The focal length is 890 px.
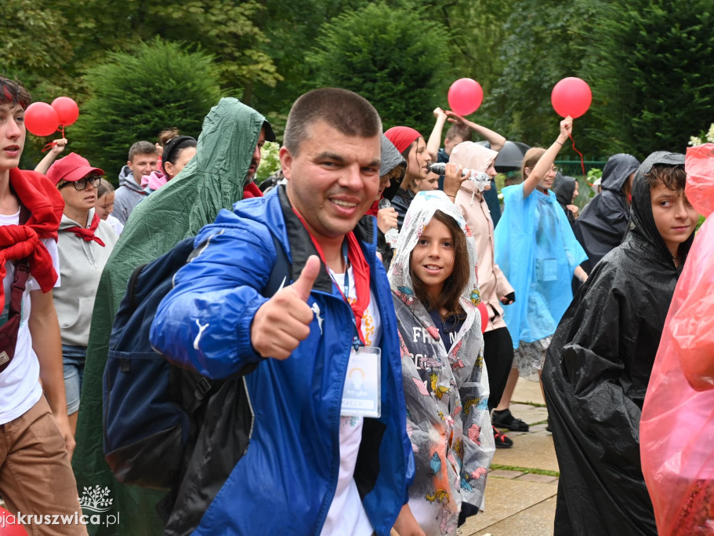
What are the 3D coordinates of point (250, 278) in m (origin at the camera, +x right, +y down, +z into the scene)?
(-0.25, 0.02, 2.05)

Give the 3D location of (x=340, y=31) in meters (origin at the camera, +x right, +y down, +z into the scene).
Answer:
(-0.29, -4.15, 15.59)

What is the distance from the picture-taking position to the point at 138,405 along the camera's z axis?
233 centimetres

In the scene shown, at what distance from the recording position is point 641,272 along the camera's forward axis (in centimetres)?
354

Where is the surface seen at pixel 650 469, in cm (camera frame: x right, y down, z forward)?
(85, 58, 254)

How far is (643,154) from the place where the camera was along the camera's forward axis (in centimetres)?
1563

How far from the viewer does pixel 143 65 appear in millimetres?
14889

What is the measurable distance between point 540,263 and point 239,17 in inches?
716

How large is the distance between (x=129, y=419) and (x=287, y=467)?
479mm

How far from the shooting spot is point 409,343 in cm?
377

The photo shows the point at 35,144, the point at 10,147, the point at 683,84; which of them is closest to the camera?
the point at 10,147

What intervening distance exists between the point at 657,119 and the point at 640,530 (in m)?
13.0

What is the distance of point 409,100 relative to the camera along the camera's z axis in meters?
15.2

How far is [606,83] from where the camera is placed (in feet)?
52.6

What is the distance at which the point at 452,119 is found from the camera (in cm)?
917

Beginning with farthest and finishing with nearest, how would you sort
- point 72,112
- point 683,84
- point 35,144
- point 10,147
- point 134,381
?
point 35,144 → point 683,84 → point 72,112 → point 10,147 → point 134,381

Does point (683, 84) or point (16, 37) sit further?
point (16, 37)

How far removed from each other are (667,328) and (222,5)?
22.9m

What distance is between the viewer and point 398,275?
3.96 metres

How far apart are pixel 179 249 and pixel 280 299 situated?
0.65m

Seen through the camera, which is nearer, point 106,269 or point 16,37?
point 106,269

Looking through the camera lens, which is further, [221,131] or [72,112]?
[72,112]

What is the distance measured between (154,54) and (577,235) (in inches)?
346
